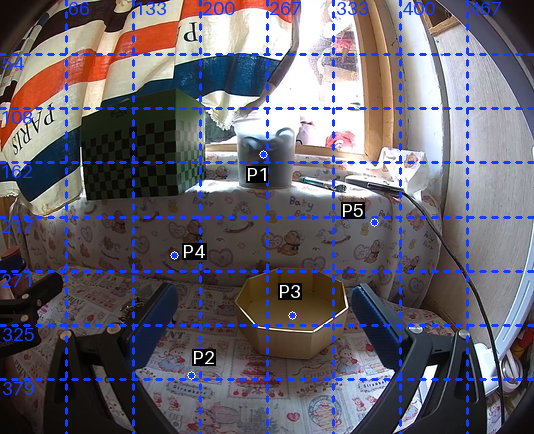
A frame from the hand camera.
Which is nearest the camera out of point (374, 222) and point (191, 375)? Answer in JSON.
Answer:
{"estimate": "point (191, 375)"}
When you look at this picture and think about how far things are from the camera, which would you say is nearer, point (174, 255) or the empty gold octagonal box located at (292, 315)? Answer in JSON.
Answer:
{"estimate": "empty gold octagonal box located at (292, 315)"}
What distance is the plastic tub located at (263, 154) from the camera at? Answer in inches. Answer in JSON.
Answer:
{"estimate_in": 9.8}
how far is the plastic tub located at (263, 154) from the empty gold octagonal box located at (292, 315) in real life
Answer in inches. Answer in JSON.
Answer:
{"estimate_in": 8.1}
